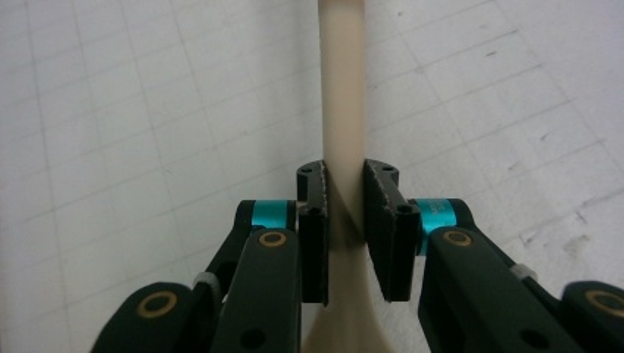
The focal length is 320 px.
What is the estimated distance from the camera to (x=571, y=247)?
0.376 feet

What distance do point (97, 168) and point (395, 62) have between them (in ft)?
0.449

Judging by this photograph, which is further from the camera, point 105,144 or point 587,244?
point 105,144

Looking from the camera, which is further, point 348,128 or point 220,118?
point 220,118

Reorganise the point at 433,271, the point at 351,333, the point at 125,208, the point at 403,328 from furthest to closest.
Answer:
the point at 125,208, the point at 403,328, the point at 351,333, the point at 433,271

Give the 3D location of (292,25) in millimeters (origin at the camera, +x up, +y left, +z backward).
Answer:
(71, 9, -151)

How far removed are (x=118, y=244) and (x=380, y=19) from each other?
14.9 cm

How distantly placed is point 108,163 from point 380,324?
12.6 centimetres

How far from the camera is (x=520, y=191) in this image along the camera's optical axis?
0.398 ft

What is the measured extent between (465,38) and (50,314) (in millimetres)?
204

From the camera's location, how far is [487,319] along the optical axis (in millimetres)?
46

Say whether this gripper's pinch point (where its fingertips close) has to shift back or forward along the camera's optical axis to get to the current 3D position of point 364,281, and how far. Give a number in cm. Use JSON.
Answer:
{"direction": "back", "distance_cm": 2.1}

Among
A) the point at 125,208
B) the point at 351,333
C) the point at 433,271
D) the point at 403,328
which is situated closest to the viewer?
the point at 433,271

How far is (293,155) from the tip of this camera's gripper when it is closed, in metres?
0.029

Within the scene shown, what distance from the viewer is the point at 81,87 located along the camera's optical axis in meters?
0.149

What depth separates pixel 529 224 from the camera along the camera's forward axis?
0.118m

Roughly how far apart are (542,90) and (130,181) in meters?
0.177

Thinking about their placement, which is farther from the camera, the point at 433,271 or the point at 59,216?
the point at 59,216

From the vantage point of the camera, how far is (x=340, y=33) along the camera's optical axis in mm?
96

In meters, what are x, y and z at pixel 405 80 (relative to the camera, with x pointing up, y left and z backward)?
(0.042, -0.041, -0.138)

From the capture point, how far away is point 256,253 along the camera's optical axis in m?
0.062

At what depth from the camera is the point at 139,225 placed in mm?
128

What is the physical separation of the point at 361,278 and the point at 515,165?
3.19 inches

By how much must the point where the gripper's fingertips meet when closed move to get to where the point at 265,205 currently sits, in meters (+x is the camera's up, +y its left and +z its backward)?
(-0.001, 0.021, 0.030)

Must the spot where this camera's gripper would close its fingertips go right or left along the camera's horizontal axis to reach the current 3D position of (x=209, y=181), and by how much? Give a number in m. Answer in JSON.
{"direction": "left", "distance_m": 0.051}

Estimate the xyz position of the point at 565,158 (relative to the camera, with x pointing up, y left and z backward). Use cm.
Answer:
(0.7, -9.9, -12.4)

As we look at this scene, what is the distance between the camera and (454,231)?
0.068 meters
